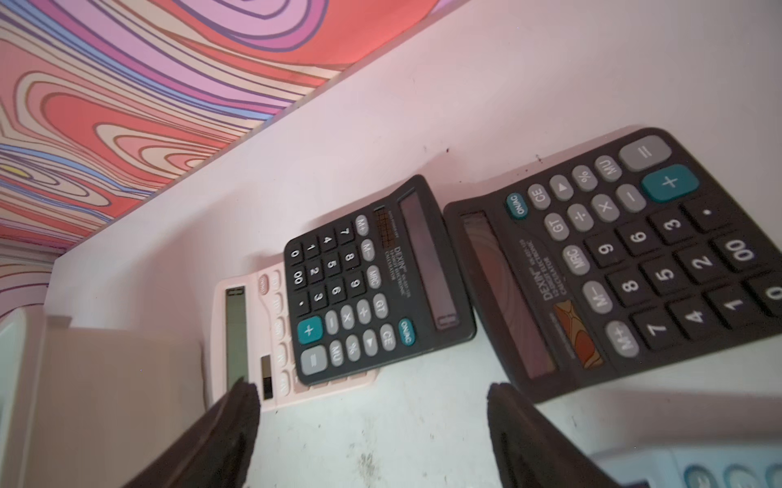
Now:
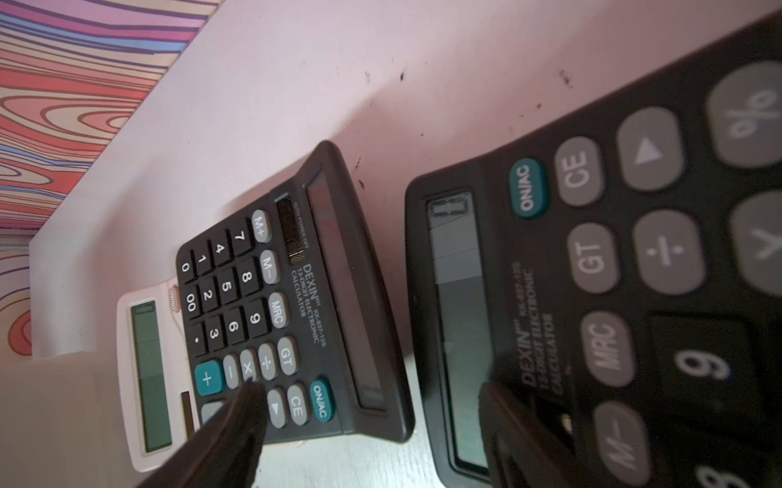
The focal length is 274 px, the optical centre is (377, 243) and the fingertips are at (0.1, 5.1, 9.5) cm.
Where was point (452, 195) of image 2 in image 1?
[473, 213]
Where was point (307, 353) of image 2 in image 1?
[394, 304]
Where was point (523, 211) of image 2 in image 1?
[519, 214]
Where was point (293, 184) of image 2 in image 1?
[388, 200]
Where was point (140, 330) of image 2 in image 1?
[230, 307]
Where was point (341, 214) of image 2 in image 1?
[427, 215]
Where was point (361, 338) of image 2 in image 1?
[439, 285]
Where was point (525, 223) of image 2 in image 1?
[520, 221]
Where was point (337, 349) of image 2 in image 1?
[420, 297]
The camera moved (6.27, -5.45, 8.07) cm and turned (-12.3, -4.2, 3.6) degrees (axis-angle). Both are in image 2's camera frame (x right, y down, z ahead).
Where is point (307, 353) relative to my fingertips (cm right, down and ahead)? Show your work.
Same point in image 1: (394, 304)
Lens distortion: small
Corrected for the turn = (394, 304) rotated by (12.3, 4.2, -3.6) degrees = (416, 243)
Parallax in y = 243 − 353 = -110 px
Pixels from centre = 243 − 243 = 0 px
Depth = (focal length × move down − pixels from centre × move ahead) / parallax = (274 × (-5.45) − 0 × 8.07) / (-110) = (-1493.3 − 0) / (-110) = -1493.3 / (-110) = 13.6 cm
Right of the camera ≈ -3.5 cm
Down from the camera ≈ 5.1 cm
Offset = (right, down, depth) − fingertips = (-3.5, 5.1, 13.6) − (0.1, 5.1, 9.5) = (-3.6, 0.0, 4.1) cm
Between the fingers? no
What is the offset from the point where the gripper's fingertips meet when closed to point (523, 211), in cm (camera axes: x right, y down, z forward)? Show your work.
Same point in image 1: (519, 214)
Lens distortion: small
Corrected for the turn = (519, 214) rotated by (12.3, 4.2, -3.6) degrees = (550, 139)
Parallax in y = 139 − 211 = -72 px
Pixels from centre = 139 − 243 = -104 px
Depth = (focal length × move down − pixels from centre × move ahead) / parallax = (274 × (-5.45) − (-104) × 8.07) / (-72) = (-1493.3 − (-839.28)) / (-72) = -654.02 / (-72) = 9.1 cm
Right of the camera = (x − centre x) × depth / focal length = (523 − 377) × 9.1 / 274 = 4.8 cm
Down from the camera = (y − centre y) × depth / focal length = (211 − 243) × 9.1 / 274 = -1.1 cm
Offset = (right, down, depth) − fingertips = (4.8, -1.1, 9.1) − (0.1, 5.1, 9.5) = (4.7, -6.2, -0.4) cm
Between the fingers? no
